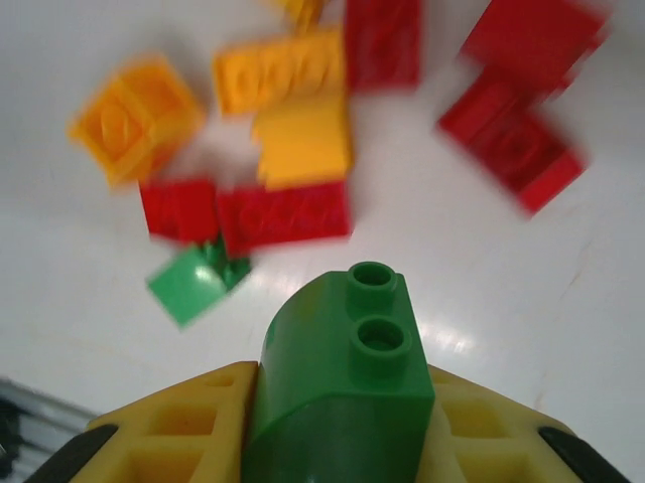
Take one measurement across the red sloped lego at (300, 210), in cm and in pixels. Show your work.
True size ≈ 6.6 cm
Endpoints: (220, 226), (347, 201)
Apparent size = √((347 - 220)² + (226 - 201)²) = 129 px
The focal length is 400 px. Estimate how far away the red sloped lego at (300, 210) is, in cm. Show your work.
Depth = focal length · true size / apparent size = 400 · 6.6 / 129 = 20.5 cm
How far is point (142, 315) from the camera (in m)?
0.253
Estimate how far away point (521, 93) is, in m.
0.161
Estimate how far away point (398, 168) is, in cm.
19.8
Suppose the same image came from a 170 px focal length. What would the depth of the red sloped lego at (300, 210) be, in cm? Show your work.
Depth = focal length · true size / apparent size = 170 · 6.6 / 129 = 8.7 cm
